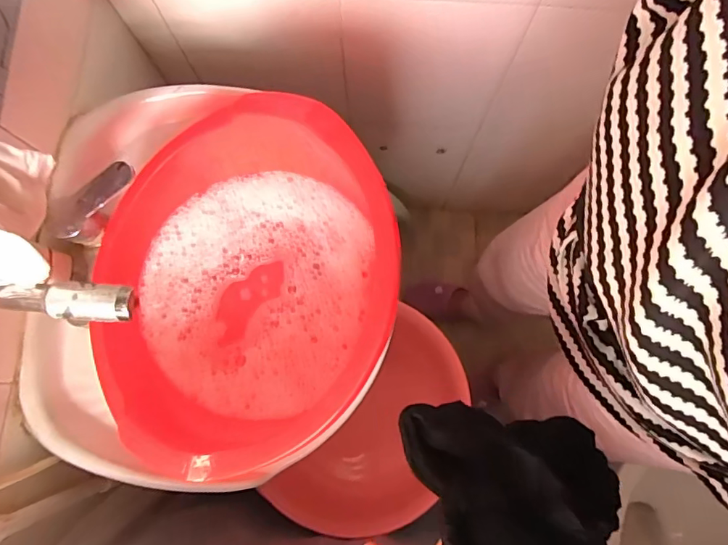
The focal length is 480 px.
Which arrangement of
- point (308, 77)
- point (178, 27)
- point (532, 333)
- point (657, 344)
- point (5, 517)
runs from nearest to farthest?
point (657, 344)
point (5, 517)
point (178, 27)
point (308, 77)
point (532, 333)

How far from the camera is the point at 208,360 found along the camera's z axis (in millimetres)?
549

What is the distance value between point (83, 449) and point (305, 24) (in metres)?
0.634

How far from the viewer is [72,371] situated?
22.01 inches

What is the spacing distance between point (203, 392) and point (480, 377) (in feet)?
3.067

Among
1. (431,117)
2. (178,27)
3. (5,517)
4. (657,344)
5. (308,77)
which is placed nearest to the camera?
(657,344)

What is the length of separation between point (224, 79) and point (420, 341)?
55.2 centimetres

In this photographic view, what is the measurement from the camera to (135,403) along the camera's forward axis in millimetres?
470

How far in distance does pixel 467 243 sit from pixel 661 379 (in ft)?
3.845

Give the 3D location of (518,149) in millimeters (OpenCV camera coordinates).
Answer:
(330, -263, 1034)

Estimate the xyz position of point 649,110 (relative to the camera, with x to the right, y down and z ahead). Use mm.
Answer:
(126, -71, 213)

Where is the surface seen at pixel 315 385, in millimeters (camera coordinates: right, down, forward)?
(-54, 128, 542)

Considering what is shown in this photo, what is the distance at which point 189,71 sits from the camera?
0.778 m

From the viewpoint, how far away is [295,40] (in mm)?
740

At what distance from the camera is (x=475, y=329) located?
131.7 centimetres

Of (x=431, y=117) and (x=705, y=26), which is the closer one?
(x=705, y=26)

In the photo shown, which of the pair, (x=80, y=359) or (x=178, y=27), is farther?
(x=178, y=27)

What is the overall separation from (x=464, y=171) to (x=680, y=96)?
953 mm

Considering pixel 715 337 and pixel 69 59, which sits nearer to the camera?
pixel 715 337

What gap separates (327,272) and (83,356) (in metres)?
0.304

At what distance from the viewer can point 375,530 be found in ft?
2.407

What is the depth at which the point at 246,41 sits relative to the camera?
2.376 feet

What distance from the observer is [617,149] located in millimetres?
239
